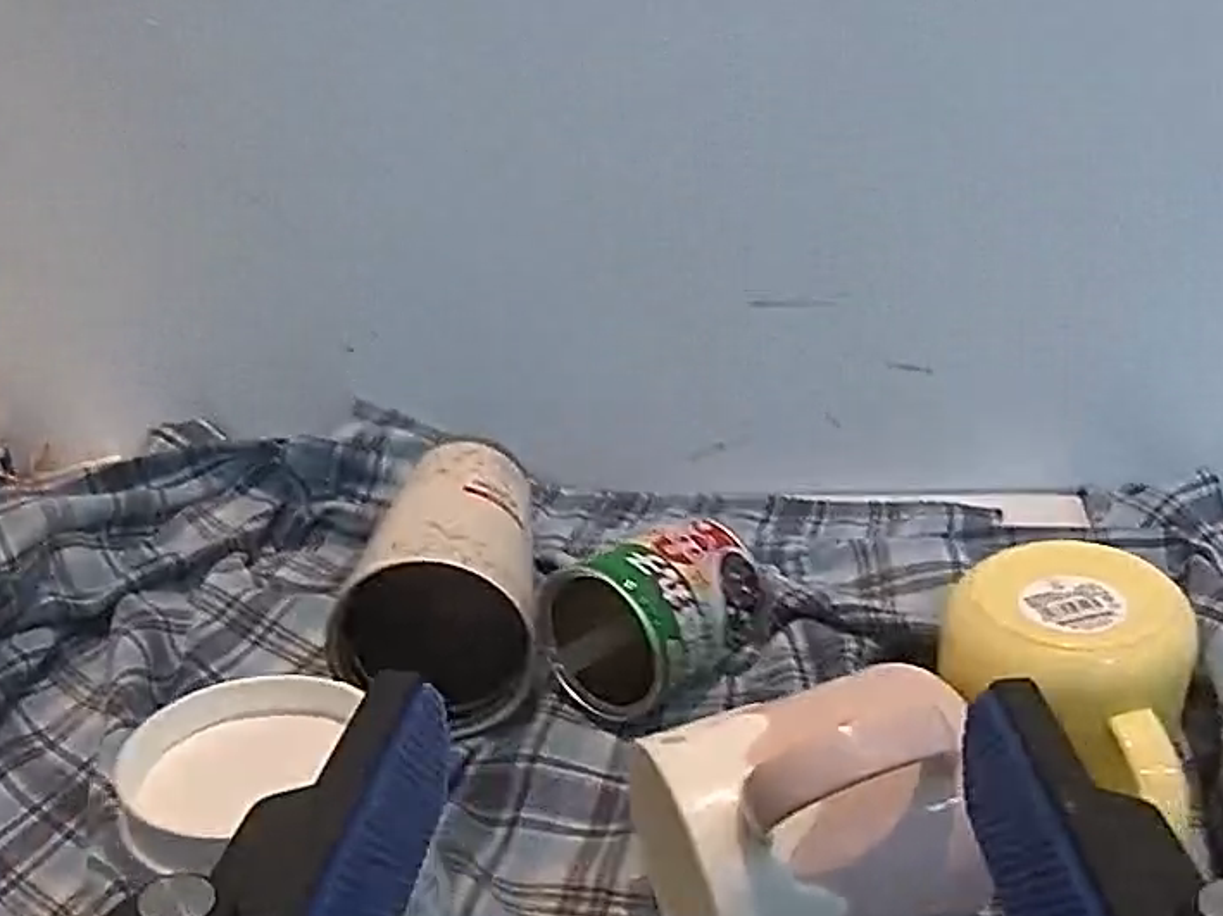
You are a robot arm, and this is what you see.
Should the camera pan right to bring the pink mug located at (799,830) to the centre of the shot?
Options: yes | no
yes
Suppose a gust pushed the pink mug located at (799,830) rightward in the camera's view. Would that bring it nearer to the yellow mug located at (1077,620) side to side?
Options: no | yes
yes
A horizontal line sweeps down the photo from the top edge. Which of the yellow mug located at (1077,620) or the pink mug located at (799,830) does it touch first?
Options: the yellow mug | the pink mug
the yellow mug
